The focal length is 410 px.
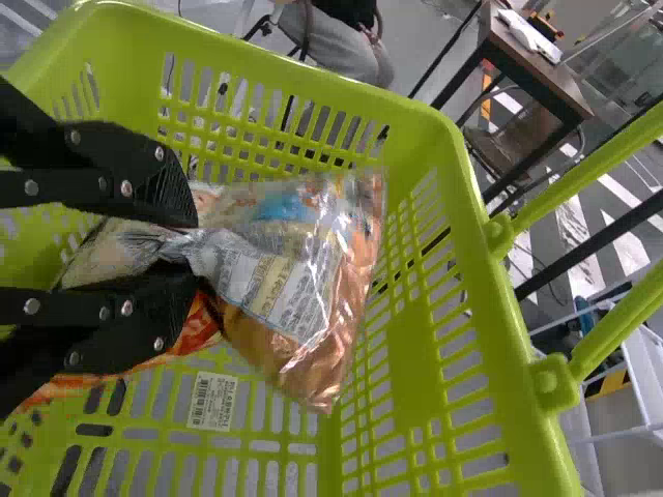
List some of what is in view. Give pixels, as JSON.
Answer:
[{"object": "orange-red bag", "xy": [202, 328]}]

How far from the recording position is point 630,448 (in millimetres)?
1512

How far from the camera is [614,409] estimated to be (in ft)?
5.506

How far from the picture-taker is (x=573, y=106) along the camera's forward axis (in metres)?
1.035

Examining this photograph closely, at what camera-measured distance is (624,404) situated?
1657mm

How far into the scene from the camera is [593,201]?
4.024m

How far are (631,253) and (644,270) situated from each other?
1.939 m

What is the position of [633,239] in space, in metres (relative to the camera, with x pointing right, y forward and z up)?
(2.862, 3.892, 0.062)

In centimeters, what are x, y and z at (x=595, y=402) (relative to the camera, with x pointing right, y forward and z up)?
(113.4, 177.1, -68.7)

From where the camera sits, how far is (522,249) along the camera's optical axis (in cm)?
258.7

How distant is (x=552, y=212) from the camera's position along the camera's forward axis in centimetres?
323.9

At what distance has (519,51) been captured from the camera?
1025 mm
